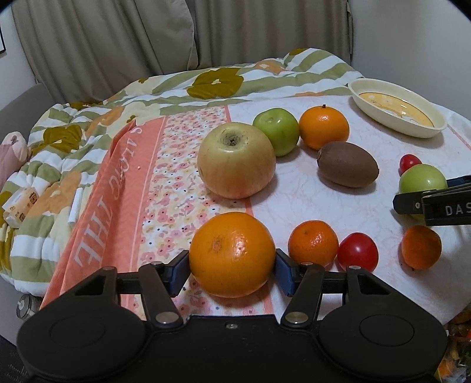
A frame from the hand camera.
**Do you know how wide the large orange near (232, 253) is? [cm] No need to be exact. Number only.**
5

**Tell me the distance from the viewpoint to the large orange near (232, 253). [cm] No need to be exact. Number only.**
12

